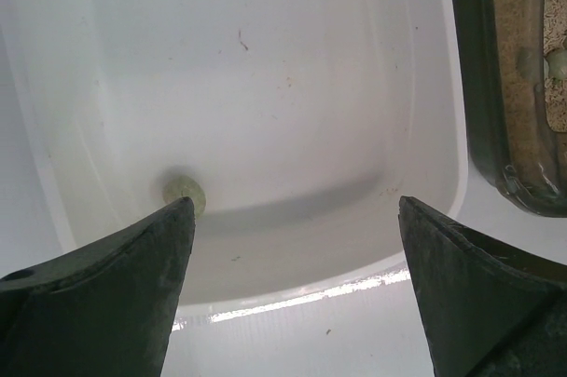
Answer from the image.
The remaining forward travel before the fingers are even with the white tub at 278,70 is 0.175 m.
In the left-right direction, the white tub at 278,70 is displaced from the claw by 0.016 m left.
